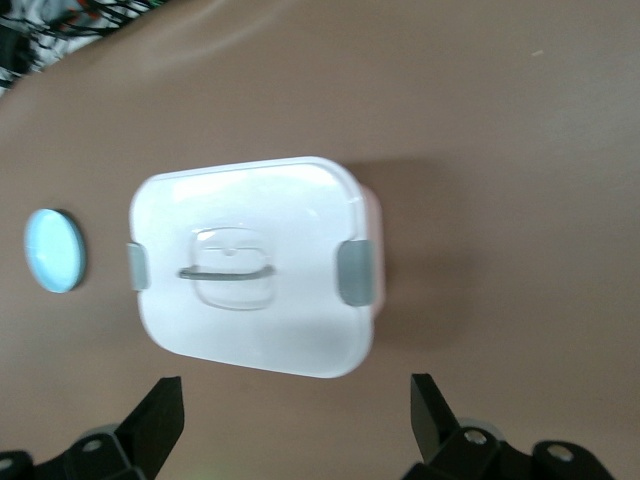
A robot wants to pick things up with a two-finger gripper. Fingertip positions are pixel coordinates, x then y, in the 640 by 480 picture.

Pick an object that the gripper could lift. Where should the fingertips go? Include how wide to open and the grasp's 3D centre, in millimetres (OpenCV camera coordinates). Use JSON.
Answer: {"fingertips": [[198, 257], [201, 285]], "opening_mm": 34, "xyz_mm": [-149, 37, 471]}

